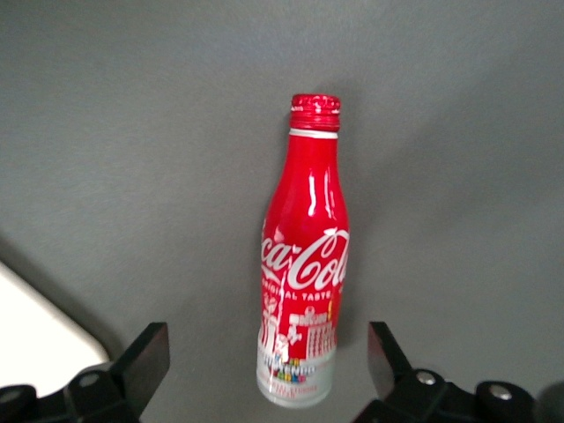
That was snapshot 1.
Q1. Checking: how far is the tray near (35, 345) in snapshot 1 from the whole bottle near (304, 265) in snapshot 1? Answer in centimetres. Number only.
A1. 20.5

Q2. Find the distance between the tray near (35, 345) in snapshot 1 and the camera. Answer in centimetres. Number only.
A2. 23.3

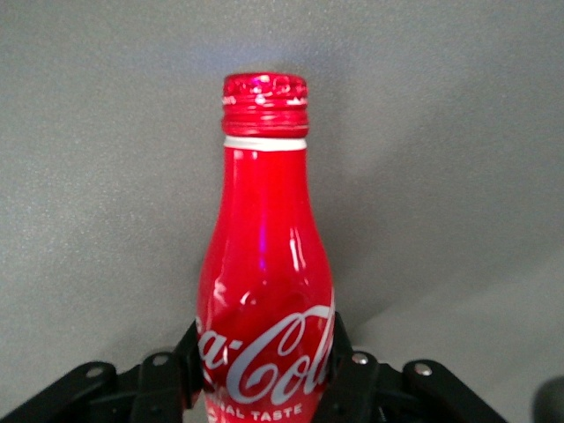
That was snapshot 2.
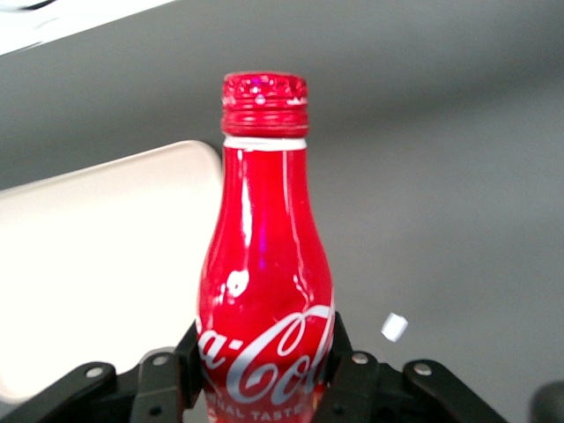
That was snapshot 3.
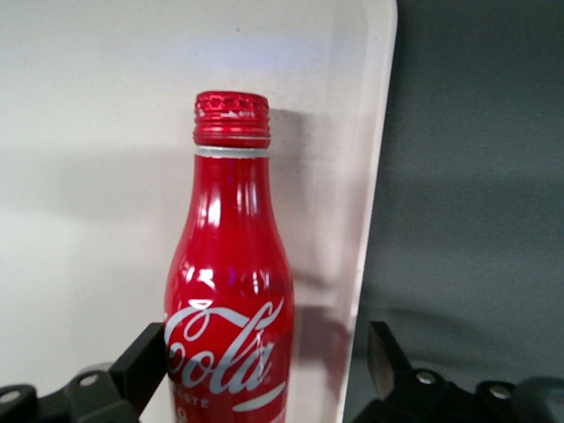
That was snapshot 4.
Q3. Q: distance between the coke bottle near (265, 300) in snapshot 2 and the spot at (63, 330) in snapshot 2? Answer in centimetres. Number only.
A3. 11.3

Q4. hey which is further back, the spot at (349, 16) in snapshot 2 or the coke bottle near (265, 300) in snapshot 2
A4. spot at (349, 16) in snapshot 2

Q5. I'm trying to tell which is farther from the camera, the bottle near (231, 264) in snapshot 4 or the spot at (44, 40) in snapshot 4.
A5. spot at (44, 40) in snapshot 4

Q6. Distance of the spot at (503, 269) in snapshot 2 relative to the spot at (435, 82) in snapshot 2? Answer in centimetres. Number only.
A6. 9.1

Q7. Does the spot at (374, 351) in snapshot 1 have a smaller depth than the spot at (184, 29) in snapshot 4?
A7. Yes

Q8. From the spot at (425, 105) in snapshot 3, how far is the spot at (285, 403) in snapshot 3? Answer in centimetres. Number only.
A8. 36.2

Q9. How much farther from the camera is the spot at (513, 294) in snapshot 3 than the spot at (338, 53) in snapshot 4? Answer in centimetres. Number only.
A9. 23.4

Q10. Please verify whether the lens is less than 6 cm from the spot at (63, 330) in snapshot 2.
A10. No

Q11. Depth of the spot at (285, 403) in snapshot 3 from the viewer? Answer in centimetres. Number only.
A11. 10.8

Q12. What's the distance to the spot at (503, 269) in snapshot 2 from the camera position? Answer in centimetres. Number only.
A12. 15.6

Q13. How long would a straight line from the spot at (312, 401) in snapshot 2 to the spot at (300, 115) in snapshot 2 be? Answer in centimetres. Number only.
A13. 8.9

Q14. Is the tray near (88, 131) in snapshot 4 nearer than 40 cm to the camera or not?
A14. Yes

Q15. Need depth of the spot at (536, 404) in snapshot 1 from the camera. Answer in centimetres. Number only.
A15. 8.4

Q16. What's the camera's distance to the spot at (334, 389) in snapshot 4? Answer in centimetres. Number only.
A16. 17.8

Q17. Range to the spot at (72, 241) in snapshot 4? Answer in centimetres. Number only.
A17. 18.2

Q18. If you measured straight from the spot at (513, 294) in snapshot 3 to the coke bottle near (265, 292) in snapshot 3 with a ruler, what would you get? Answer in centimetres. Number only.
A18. 39.8

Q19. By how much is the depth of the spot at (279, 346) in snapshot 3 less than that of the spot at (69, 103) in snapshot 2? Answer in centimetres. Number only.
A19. 2.5

